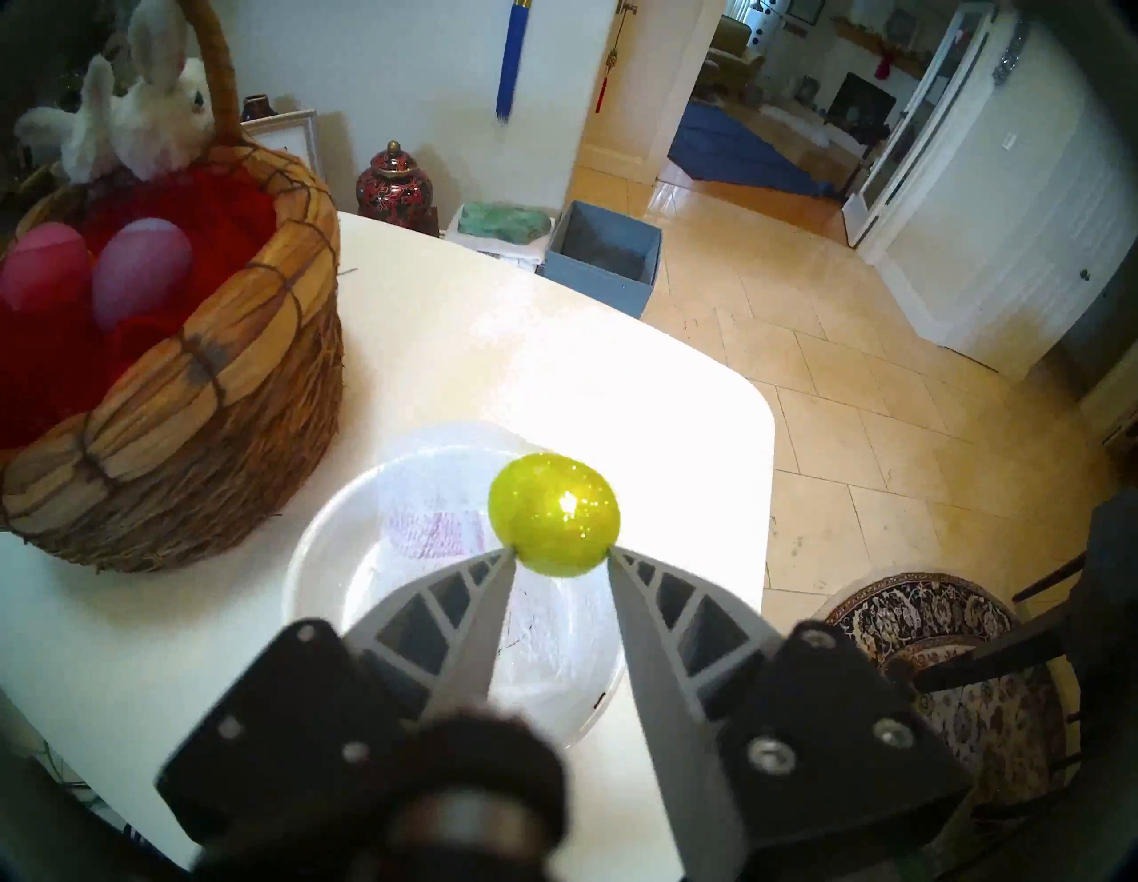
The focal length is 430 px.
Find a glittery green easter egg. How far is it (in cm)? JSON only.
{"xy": [553, 514], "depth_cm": 11.1}
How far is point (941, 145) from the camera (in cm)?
195.7
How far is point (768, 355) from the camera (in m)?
1.737
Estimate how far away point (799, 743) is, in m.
0.052
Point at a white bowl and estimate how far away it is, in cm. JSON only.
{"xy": [322, 537], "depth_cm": 17.1}
